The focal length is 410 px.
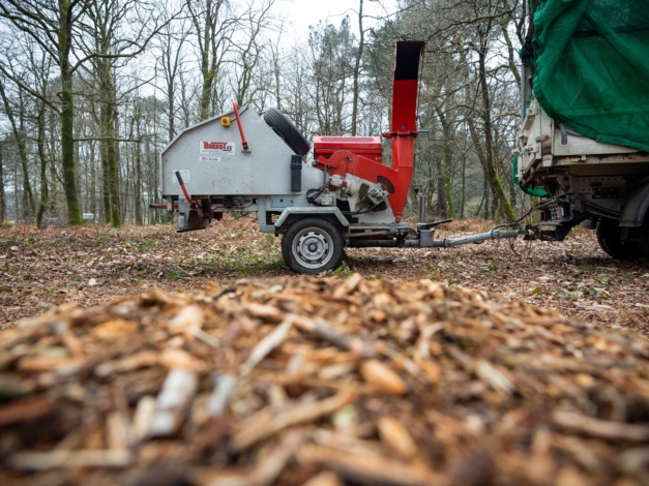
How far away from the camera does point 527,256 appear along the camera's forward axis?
7.96m

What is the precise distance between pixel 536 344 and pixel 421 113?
18.5 m

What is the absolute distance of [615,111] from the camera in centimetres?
574

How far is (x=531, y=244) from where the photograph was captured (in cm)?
969

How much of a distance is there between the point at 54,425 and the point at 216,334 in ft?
2.16

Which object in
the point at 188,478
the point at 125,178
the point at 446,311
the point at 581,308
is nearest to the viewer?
the point at 188,478

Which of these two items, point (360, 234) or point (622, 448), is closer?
point (622, 448)

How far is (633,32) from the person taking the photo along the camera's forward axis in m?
5.70

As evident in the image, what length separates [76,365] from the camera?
1.37 metres

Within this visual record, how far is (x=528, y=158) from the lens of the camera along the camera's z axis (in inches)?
267

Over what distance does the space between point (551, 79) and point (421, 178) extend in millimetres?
22280

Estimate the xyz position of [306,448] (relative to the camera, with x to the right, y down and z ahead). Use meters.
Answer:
(-0.05, 0.56, 1.12)

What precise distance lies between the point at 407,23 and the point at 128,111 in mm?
19542

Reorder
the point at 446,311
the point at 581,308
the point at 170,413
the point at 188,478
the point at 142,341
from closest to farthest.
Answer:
the point at 188,478 → the point at 170,413 → the point at 142,341 → the point at 446,311 → the point at 581,308

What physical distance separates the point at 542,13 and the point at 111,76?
15.3 metres

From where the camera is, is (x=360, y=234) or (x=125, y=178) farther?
(x=125, y=178)

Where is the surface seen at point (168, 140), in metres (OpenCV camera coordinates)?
(-9.49, -6.25, 24.89)

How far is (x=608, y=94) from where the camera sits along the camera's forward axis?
5.74 metres

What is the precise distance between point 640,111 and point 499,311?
206 inches

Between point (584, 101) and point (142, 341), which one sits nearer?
point (142, 341)

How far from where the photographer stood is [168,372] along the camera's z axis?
1.39 metres

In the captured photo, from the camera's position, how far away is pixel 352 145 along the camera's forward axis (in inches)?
289

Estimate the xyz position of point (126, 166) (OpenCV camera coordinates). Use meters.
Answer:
(-15.68, -6.03, 32.51)
